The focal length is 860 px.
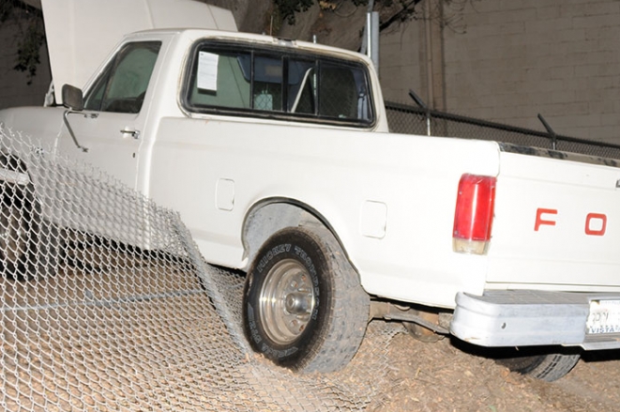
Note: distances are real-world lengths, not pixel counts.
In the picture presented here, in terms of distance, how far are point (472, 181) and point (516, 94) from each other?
12630mm

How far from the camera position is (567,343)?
4.27 meters

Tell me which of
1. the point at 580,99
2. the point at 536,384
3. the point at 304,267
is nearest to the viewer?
the point at 304,267

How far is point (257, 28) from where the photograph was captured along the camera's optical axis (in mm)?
11094

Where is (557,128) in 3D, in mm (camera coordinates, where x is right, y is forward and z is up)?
(4584, 15807, 1441)

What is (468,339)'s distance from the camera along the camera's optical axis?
3.97 metres

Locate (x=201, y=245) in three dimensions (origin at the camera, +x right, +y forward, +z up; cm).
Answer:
(-70, 557, -25)

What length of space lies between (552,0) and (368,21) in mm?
9233

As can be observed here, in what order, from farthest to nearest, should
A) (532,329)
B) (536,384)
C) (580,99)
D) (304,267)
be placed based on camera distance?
(580,99) → (536,384) → (304,267) → (532,329)

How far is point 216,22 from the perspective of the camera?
334 inches

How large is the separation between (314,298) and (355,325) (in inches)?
10.4

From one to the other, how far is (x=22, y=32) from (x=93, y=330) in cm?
1372

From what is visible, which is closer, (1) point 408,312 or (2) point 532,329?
(2) point 532,329

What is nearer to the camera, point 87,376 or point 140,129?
point 87,376

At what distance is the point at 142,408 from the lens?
4.37 meters

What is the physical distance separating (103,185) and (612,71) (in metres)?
12.4

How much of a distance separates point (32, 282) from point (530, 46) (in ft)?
37.9

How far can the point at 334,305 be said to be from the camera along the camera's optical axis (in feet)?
15.1

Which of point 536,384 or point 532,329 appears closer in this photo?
point 532,329

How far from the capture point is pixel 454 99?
54.1 feet

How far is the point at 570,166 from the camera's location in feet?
14.1

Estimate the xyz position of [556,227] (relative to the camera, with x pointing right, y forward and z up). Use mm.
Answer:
(1236, 4291, -108)

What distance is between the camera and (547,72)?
52.2 ft
